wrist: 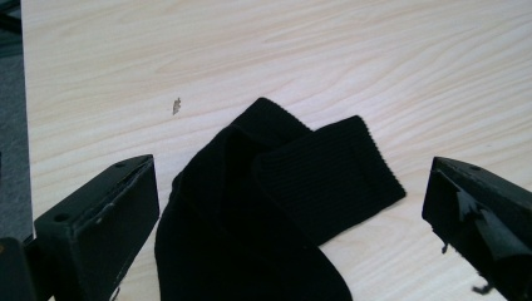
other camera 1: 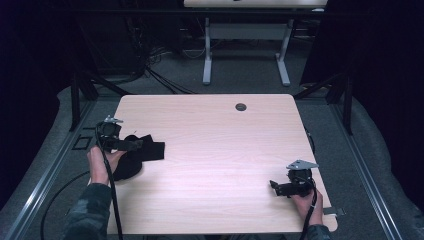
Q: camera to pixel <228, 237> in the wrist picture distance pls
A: Roughly 17.7 centimeters
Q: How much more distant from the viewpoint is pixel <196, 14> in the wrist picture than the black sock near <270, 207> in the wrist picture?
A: Roughly 7.4 centimeters
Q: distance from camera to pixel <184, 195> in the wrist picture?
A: Roughly 18.5 centimeters
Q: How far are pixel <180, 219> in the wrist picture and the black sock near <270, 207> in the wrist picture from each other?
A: Roughly 6.0 centimeters
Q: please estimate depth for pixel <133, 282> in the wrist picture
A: Roughly 17.0 centimeters
